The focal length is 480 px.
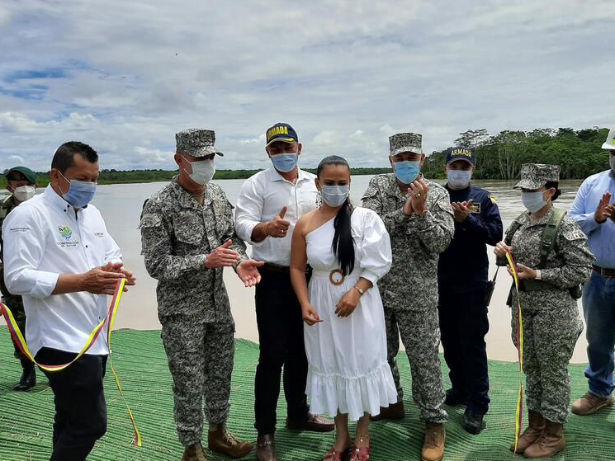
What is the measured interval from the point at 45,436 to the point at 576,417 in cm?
415

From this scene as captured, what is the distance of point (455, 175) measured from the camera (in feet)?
11.8

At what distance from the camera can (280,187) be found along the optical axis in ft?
10.8

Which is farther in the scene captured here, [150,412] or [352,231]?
[150,412]

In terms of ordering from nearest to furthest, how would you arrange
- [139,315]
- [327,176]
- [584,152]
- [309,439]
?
[327,176] < [309,439] < [139,315] < [584,152]

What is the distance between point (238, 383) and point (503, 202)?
21.4m

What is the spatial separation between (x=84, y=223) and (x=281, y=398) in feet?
8.02

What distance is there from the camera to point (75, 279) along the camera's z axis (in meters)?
2.38

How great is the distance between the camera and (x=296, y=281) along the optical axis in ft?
9.83

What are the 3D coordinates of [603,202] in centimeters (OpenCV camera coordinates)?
(204, -19, 327)

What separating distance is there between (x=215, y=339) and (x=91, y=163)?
1357 mm

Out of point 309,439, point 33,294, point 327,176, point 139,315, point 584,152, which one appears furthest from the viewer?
point 584,152

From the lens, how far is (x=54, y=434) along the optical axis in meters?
2.63

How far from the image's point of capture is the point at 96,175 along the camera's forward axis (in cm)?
267

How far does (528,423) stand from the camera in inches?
138

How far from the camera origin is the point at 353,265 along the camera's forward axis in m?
2.94

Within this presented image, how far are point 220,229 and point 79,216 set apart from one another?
850 mm

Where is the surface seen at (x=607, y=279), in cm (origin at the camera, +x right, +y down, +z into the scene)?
(227, 37, 360)

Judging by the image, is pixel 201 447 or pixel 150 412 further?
pixel 150 412

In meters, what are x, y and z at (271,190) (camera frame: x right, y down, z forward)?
(-0.25, -0.28, 3.28)

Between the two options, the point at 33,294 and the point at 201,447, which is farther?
the point at 201,447

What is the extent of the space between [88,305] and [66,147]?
2.84 feet

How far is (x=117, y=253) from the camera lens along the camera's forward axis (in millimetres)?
2955
